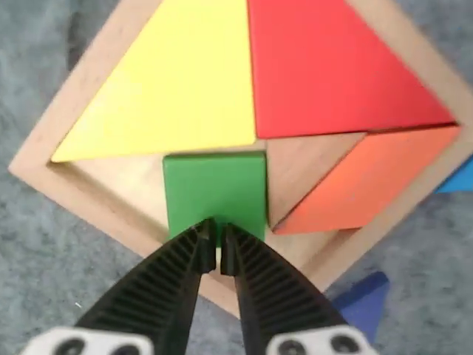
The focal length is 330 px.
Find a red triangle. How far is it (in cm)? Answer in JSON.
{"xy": [325, 66], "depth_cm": 11.1}
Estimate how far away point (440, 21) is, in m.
0.117
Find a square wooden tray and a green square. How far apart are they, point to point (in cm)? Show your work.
Square wooden tray: at (55, 166), depth: about 12.0 cm
Green square: at (214, 188), depth: about 12.4 cm
Offset across the image: about 5.7 cm
Depth offset = 12.4 - 12.0 = 0.4 cm
Distance = sqrt(offset across the image^2 + depth offset^2) = sqrt(5.7^2 + 0.4^2) = 5.7 cm
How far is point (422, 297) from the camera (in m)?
0.158
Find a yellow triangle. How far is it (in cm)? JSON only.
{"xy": [177, 81], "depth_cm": 10.9}
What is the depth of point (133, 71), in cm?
10.8
